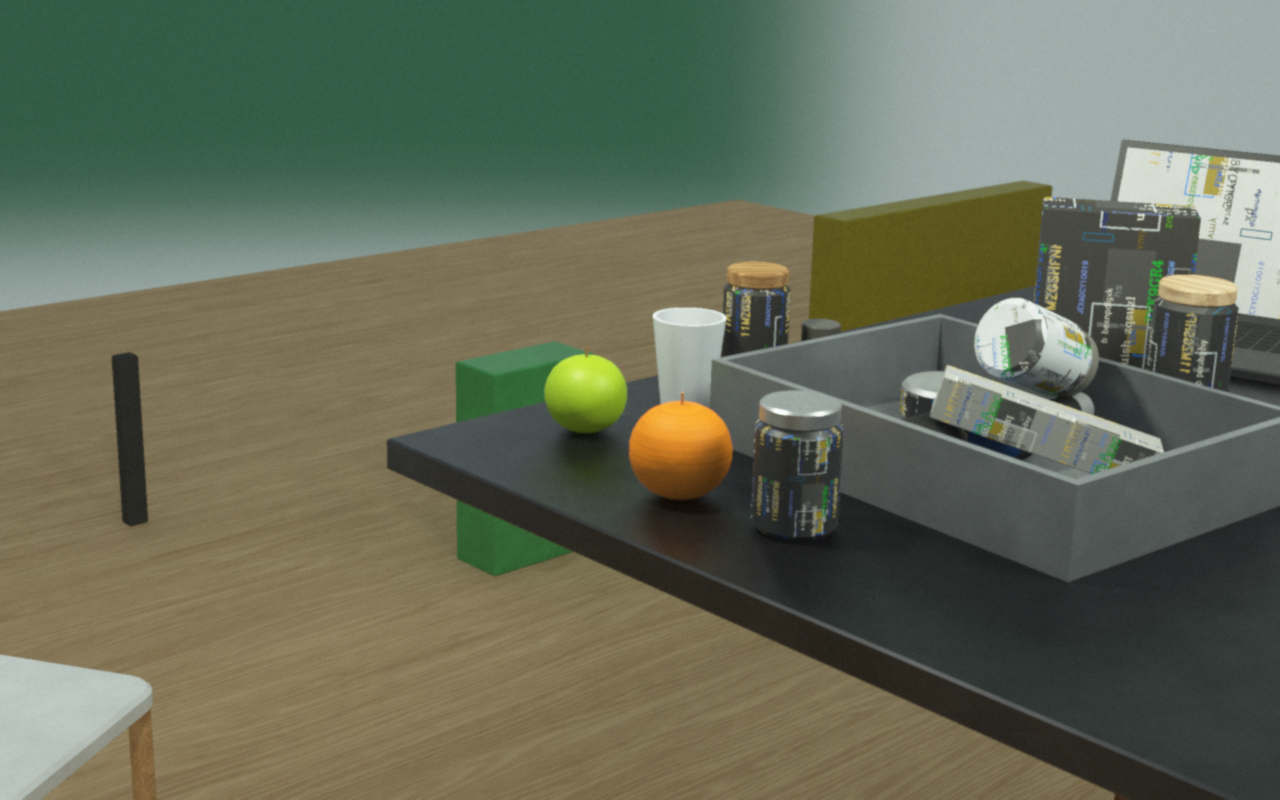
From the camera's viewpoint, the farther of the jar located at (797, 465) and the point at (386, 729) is the point at (386, 729).
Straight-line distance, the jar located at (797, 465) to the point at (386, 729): 185 centimetres.
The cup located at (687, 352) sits 160 centimetres from the camera.
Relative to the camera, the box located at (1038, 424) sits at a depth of 140 centimetres.
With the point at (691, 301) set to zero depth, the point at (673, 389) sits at -441 centimetres.
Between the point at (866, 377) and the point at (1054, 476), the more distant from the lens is the point at (866, 377).
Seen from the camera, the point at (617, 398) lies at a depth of 155 centimetres.
